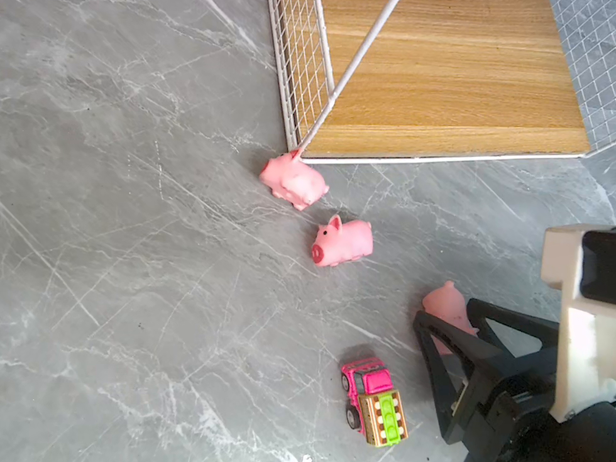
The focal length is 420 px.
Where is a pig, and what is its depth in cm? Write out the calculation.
Pixel: (343, 242)
Endpoints: (315, 240), (372, 240)
Size in pixels = 372 - 315 = 57 px
Physical size ≈ 4.0 cm
Distance = focal length × physical size / size in pixels = 420 × 4.0 / 57 = 29.5 cm
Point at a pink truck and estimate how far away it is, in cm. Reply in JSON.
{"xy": [373, 410], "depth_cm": 26.8}
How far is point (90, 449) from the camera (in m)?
0.249
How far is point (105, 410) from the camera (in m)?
0.256
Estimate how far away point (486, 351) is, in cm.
24.6
